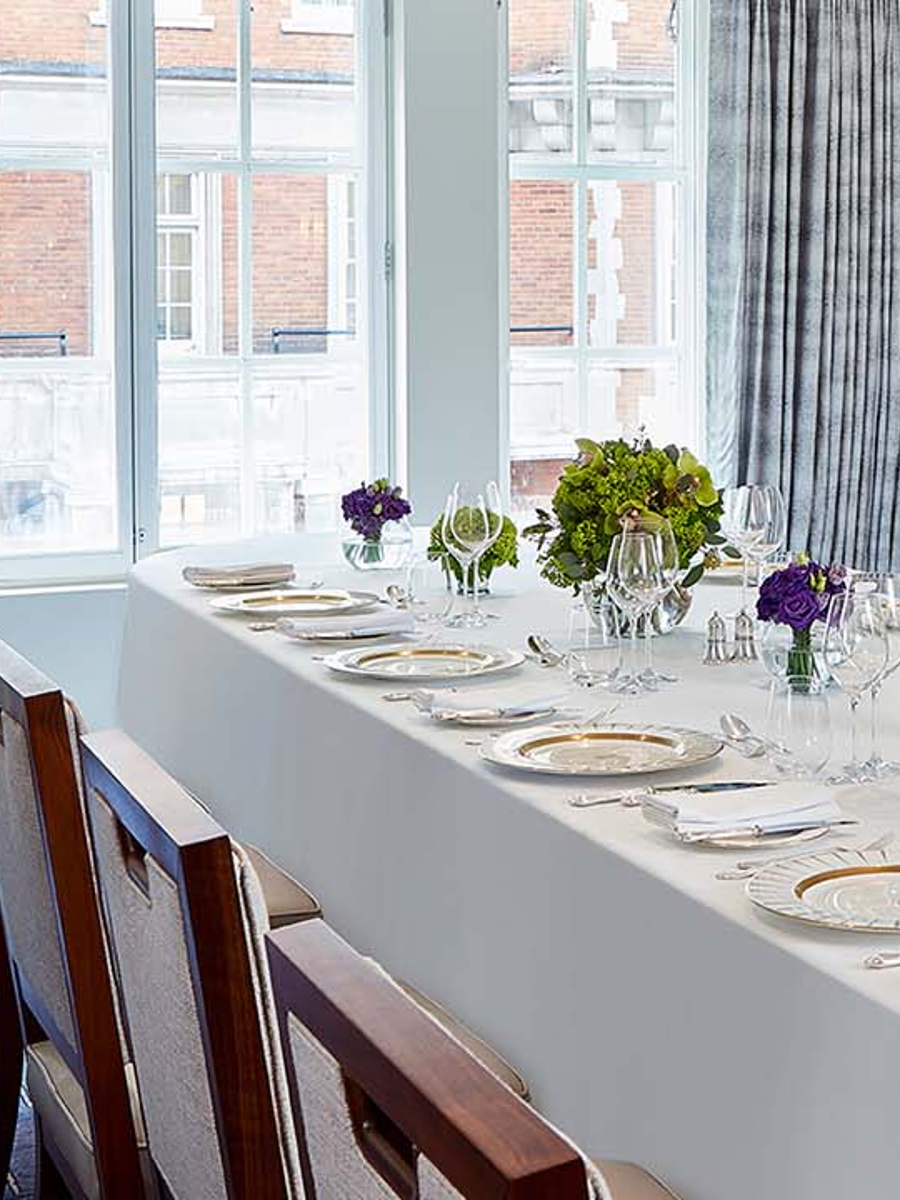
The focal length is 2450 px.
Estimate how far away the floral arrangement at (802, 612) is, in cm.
296.5
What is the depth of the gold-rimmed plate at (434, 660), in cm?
365.0
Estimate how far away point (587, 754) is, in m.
2.95
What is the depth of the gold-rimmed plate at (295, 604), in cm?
429.3
